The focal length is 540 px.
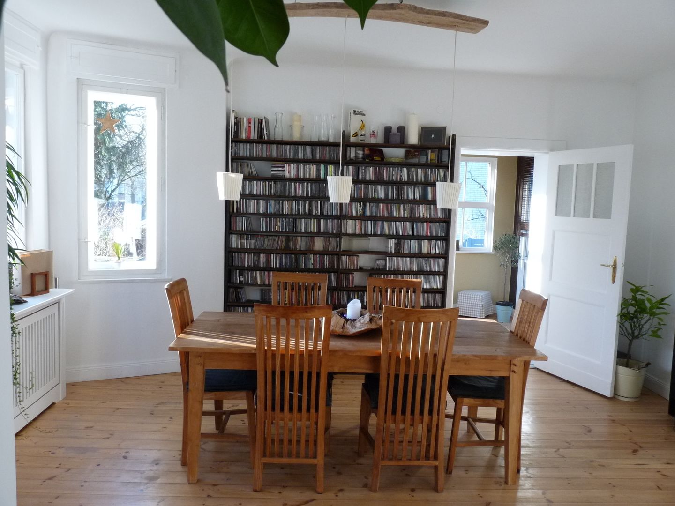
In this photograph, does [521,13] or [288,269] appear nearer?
[521,13]

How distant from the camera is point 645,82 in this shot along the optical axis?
16.4ft

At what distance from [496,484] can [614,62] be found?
3.59 metres

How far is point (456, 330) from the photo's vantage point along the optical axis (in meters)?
3.41

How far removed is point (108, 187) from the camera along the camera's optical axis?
449cm

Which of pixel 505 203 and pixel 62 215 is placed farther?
pixel 505 203

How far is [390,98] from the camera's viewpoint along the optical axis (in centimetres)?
506

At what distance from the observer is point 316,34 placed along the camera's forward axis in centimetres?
407

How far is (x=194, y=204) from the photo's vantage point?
4684 millimetres

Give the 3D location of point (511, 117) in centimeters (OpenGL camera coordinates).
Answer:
(167, 130, -516)

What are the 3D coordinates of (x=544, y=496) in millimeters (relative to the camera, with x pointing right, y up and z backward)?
(1122, -1321, -2910)

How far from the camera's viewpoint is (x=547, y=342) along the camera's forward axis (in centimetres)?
508

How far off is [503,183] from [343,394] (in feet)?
15.6

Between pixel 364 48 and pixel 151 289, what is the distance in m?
2.72

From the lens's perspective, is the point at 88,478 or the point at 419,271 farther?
the point at 419,271

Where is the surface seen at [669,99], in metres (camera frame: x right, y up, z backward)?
(2.88, 1.34, -4.66)

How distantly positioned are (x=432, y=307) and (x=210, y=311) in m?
2.20

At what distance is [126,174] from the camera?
179 inches

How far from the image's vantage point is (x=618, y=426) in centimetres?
389

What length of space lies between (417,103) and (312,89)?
1.00 metres

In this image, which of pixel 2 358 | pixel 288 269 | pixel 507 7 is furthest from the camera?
pixel 288 269

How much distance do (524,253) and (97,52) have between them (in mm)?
5743

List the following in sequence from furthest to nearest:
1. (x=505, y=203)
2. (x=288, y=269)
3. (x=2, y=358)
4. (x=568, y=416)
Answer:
1. (x=505, y=203)
2. (x=288, y=269)
3. (x=568, y=416)
4. (x=2, y=358)
